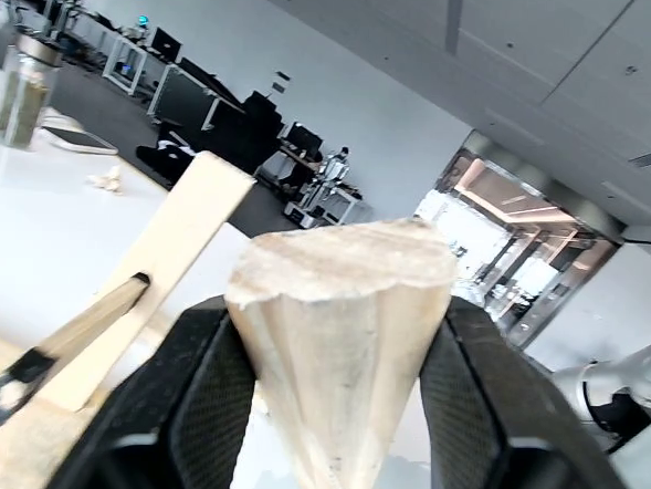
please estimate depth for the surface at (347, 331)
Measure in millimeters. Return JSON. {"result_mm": 66}
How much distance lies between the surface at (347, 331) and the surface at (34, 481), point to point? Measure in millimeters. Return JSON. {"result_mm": 249}
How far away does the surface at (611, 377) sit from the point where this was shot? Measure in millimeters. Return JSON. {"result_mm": 336}
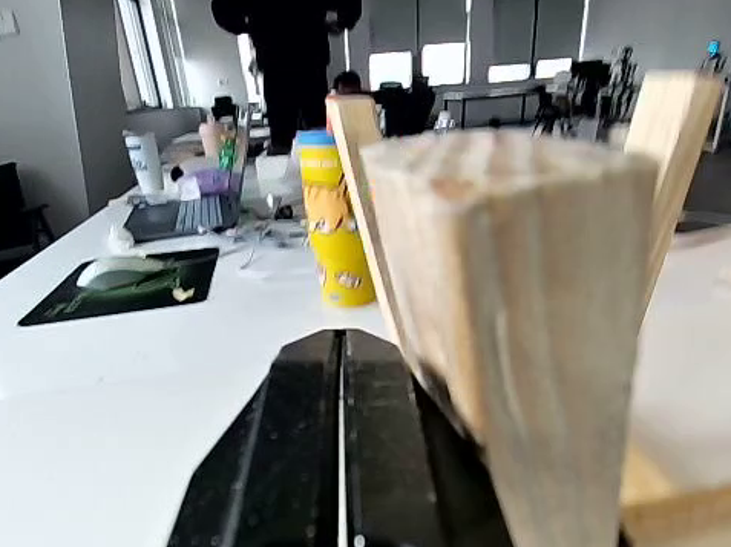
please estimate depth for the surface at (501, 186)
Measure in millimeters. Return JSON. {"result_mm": 68}
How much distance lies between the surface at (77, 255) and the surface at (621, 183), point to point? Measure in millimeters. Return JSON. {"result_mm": 1015}
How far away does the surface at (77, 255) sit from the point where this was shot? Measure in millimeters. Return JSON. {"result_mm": 885}
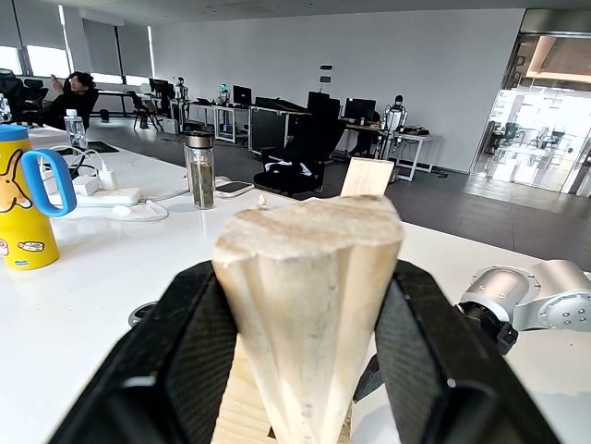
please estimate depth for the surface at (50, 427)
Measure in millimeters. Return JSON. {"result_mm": 240}
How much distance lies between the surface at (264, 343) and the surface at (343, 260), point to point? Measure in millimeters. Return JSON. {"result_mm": 36}
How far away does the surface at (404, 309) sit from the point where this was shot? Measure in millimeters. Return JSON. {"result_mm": 65}
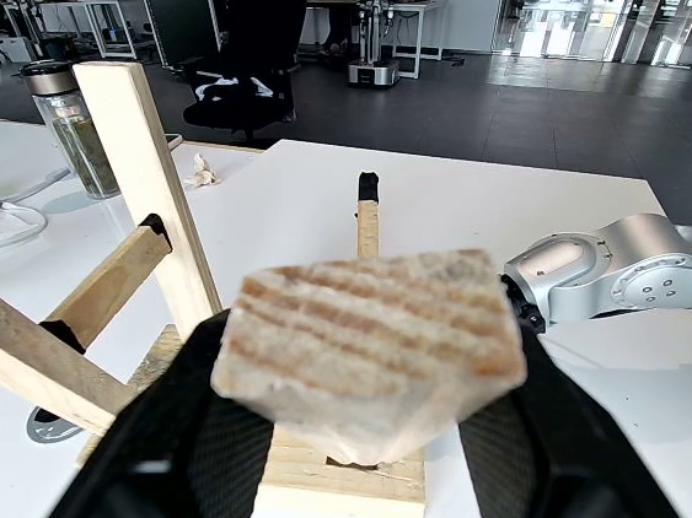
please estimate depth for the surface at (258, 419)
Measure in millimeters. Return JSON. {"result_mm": 69}
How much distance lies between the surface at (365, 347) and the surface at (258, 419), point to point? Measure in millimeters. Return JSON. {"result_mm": 26}
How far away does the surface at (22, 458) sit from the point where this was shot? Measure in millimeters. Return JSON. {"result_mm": 278}
